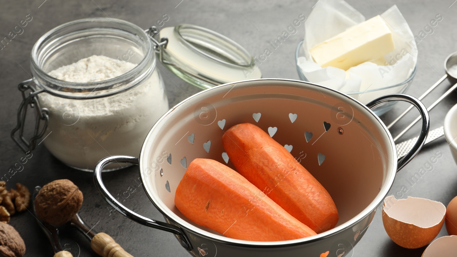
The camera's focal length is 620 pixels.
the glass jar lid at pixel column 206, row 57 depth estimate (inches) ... 24
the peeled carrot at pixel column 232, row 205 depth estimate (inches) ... 18
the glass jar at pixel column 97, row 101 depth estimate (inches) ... 22
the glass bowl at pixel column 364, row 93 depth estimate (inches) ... 24
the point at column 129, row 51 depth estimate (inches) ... 24
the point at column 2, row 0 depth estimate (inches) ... 33
